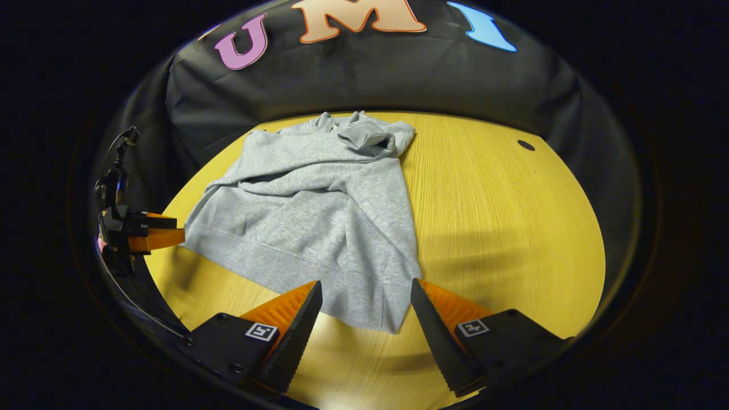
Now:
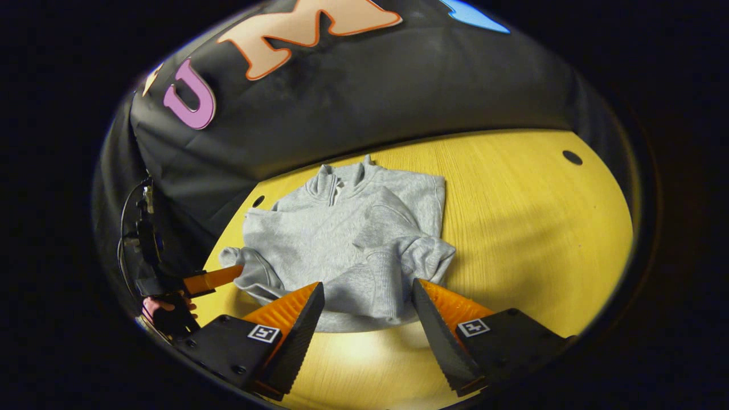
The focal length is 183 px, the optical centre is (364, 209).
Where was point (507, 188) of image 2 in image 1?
[457, 144]
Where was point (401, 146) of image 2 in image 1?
[388, 113]
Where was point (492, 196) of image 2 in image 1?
[444, 145]
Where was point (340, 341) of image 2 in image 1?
[310, 203]
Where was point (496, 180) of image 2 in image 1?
[451, 139]
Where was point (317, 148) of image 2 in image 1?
[322, 101]
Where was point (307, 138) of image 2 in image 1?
[320, 92]
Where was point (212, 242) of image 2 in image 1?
[194, 171]
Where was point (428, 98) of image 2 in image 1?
[419, 84]
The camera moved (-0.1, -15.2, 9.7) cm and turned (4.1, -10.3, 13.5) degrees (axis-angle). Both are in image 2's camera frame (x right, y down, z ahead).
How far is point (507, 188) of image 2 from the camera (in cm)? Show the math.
Same point in image 1: (457, 144)
Lens distortion: too large to triangulate
Depth by eye ≈ 22.2 cm
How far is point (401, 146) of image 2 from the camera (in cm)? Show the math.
Same point in image 1: (388, 113)
Lens distortion: too large to triangulate
Depth by eye ≈ 41.7 cm
